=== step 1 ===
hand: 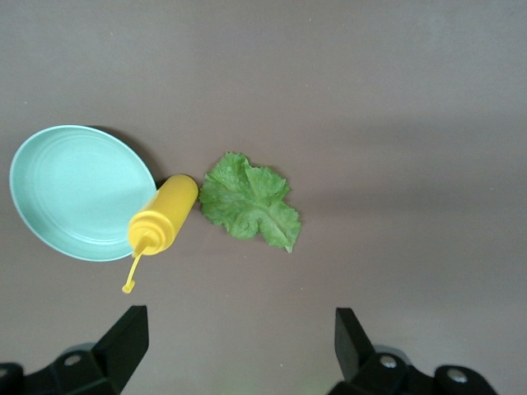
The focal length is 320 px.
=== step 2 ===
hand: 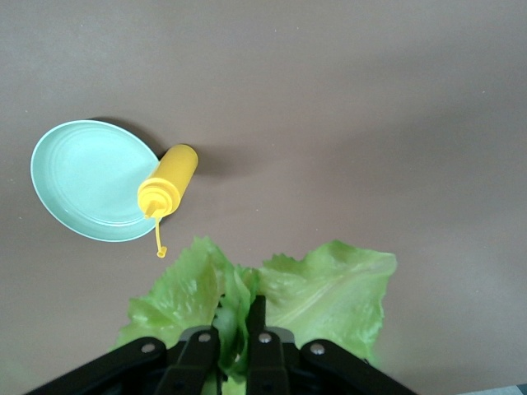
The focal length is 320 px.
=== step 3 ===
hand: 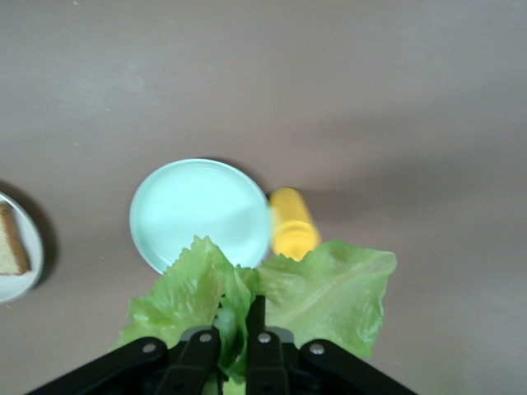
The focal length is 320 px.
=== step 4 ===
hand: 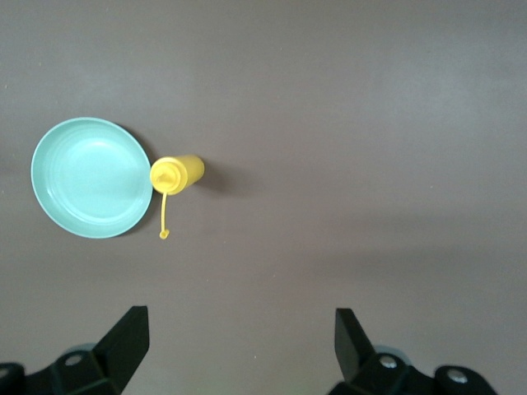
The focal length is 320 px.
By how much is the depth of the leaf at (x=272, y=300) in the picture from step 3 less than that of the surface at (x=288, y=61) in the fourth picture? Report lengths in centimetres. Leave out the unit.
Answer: 35.6
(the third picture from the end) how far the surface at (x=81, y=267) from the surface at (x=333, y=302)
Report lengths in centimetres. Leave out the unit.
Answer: 56.4
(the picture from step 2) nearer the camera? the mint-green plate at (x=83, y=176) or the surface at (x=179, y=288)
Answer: surface at (x=179, y=288)
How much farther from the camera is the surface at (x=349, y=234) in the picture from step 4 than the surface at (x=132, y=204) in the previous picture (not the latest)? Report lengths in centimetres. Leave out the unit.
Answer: 11.8
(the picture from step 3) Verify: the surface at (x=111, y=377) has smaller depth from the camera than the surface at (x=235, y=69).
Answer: Yes.
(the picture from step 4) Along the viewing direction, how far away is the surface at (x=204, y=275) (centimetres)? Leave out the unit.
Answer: 57.5
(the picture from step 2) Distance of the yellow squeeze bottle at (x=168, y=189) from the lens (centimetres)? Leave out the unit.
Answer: 35.0
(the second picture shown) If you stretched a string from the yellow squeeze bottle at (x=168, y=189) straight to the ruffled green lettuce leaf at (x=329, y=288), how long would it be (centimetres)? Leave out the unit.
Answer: 24.4
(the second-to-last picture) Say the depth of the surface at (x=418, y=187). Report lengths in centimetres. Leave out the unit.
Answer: 46.3
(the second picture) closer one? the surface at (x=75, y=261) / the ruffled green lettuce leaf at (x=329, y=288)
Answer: ruffled green lettuce leaf at (x=329, y=288)
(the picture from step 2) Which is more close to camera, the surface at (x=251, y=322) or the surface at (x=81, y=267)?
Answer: surface at (x=251, y=322)
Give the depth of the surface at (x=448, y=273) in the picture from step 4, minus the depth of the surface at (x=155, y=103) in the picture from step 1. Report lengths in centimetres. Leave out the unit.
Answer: 16.6
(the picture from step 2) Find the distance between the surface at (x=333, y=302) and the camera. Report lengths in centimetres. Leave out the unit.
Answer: 15.3
